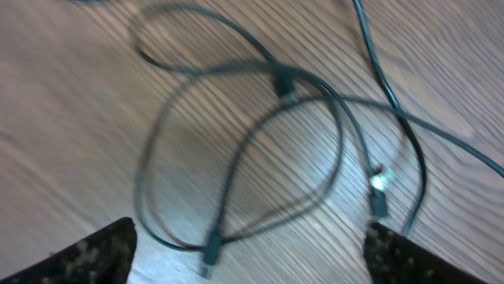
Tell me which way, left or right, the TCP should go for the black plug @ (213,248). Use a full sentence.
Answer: Measured against the claw, the black plug @ (213,248) lies left.
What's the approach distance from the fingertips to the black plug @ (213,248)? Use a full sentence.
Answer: The axial distance from the jaws to the black plug @ (213,248) is 8.6 cm.
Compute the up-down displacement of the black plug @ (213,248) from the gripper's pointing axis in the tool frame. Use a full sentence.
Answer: Relative to where the jaws point in the wrist view, the black plug @ (213,248) is 10.5 cm down.
